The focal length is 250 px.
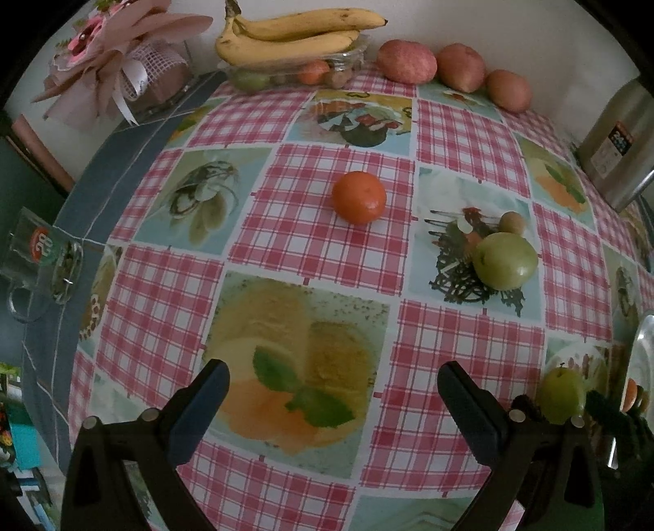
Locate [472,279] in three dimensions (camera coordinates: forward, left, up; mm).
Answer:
(155, -98, 5)

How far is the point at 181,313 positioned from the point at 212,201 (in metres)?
0.10

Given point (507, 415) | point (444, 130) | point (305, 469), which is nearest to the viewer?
point (507, 415)

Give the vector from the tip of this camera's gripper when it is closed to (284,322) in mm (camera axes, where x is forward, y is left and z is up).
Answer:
(23, 29, 13)

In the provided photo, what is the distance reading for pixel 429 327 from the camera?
14.7cm

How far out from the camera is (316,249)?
167 mm

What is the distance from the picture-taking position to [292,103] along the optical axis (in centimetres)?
22.5

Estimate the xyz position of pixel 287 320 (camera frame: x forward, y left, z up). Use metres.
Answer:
(0.153, 0.027, -0.020)

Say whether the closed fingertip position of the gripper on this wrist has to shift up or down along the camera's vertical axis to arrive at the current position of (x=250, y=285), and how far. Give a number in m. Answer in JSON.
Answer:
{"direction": "up", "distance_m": 0.036}

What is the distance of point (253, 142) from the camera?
0.679ft

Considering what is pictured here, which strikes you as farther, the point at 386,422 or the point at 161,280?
the point at 161,280

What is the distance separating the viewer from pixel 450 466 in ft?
0.38

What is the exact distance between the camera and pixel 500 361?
136mm

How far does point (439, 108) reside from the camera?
8.48 inches

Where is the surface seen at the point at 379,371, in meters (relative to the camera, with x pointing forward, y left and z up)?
(0.141, -0.028, -0.049)

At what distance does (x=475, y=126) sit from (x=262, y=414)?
33.6 centimetres

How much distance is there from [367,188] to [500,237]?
0.297ft

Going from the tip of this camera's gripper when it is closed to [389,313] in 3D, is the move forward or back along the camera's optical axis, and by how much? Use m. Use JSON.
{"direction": "forward", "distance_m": 0.021}

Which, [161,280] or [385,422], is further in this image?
[161,280]

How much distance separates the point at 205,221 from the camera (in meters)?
0.18

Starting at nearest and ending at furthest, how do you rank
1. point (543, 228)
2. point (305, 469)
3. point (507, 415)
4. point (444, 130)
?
point (507, 415) → point (305, 469) → point (543, 228) → point (444, 130)

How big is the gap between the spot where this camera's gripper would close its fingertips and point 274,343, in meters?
0.04

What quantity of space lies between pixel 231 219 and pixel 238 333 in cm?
8.9

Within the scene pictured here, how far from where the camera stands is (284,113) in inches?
8.60

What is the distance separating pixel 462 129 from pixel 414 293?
197 millimetres

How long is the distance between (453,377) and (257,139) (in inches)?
9.77

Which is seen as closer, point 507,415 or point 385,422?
point 507,415
